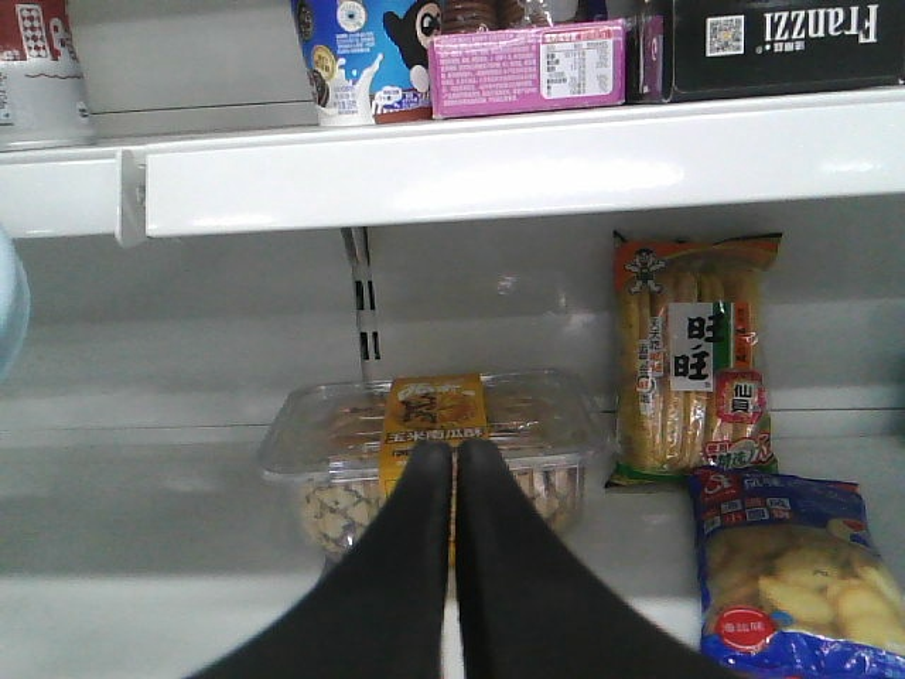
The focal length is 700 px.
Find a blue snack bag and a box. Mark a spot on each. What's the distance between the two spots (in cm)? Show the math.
Blue snack bag: pixel (802, 601), depth: about 38.2 cm
Box: pixel (570, 64), depth: about 30.6 cm
Offset in the image plane: about 30.0 cm
Depth offset = 38.2 - 30.6 = 7.6 cm
Total distance = sqrt(offset in the image plane^2 + depth offset^2) = sqrt(30.0^2 + 7.6^2) = 30.9 cm
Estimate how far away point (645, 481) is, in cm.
56.9
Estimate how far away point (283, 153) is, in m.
0.235
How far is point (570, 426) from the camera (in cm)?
49.3
